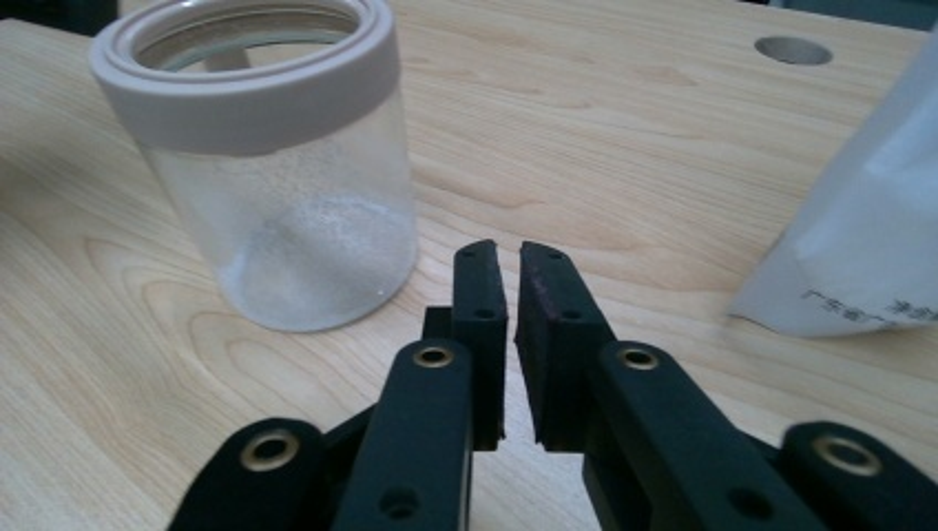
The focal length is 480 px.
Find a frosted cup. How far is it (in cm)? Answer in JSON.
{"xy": [248, 82], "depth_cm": 10.7}
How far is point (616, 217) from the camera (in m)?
0.21
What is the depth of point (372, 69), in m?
0.12
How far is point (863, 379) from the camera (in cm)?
15.8
